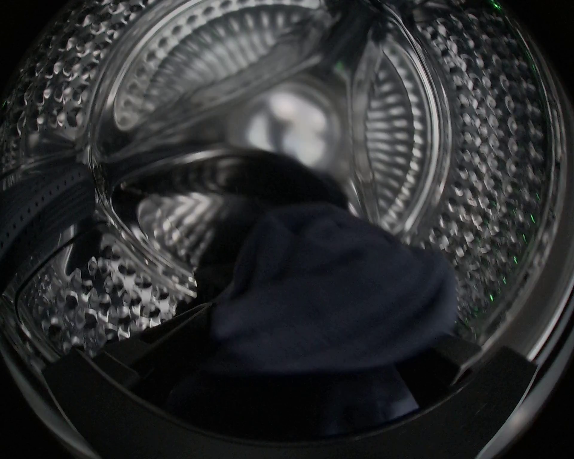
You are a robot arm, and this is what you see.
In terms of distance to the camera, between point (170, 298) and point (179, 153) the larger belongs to point (170, 298).
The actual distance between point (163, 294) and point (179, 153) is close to 180 mm.
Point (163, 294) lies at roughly 167 mm from the camera.
